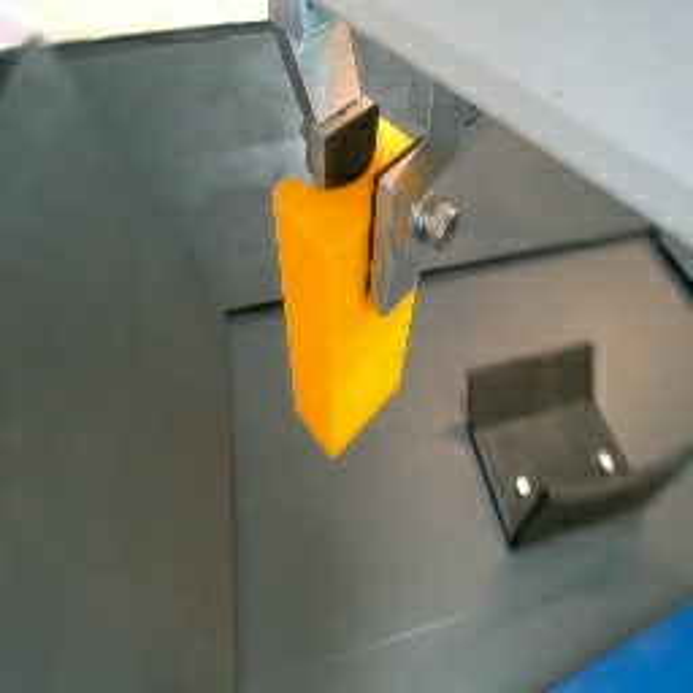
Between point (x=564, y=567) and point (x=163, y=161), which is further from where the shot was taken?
Point (x=163, y=161)
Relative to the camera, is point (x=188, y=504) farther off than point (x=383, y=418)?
No
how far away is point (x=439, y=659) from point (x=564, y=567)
0.111 m
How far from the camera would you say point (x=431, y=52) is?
0.074 m
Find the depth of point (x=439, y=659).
0.287 m
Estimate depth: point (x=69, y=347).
0.275 m
